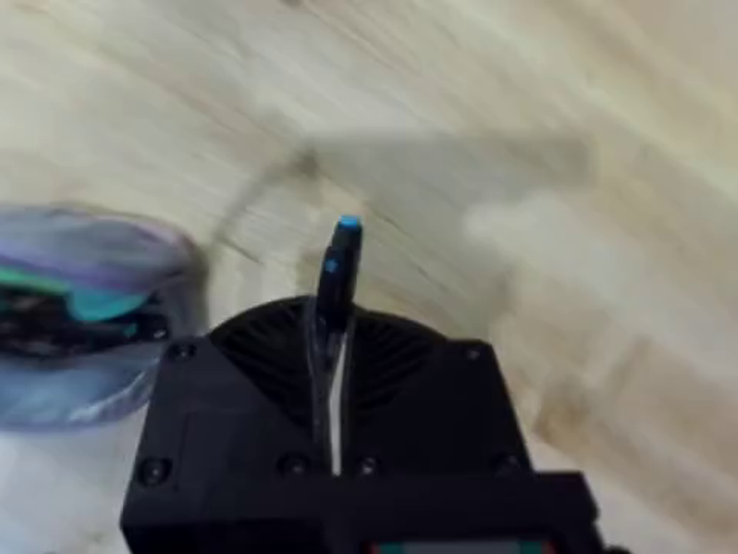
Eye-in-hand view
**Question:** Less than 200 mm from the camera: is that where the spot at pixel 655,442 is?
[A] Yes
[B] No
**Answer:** B

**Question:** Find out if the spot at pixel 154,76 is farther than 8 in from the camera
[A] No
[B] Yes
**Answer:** B

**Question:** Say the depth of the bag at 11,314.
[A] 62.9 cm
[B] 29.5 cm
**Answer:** B

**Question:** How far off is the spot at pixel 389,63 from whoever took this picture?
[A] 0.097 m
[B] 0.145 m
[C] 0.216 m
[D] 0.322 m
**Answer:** D

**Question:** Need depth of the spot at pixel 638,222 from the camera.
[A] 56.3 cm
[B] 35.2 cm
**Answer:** B

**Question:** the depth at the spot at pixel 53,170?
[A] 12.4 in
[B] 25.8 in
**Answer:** A

